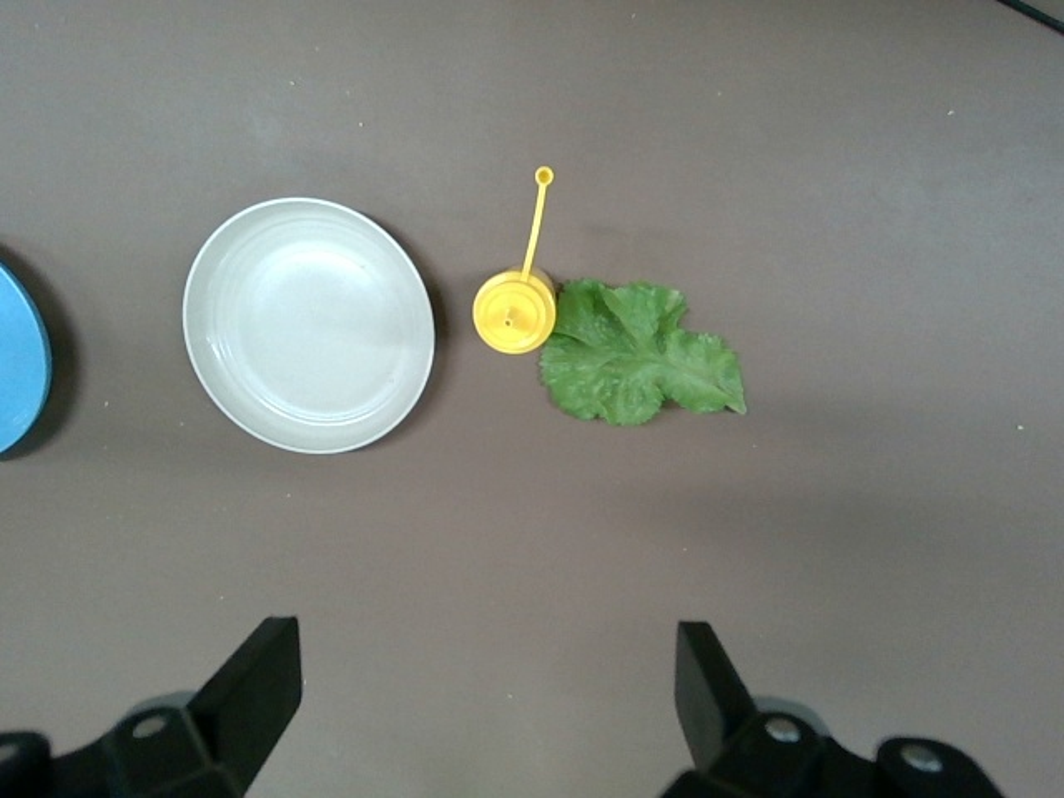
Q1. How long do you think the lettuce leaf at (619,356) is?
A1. 151 mm

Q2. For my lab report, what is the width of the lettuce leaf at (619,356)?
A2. 105 mm

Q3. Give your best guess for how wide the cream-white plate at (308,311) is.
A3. 199 mm

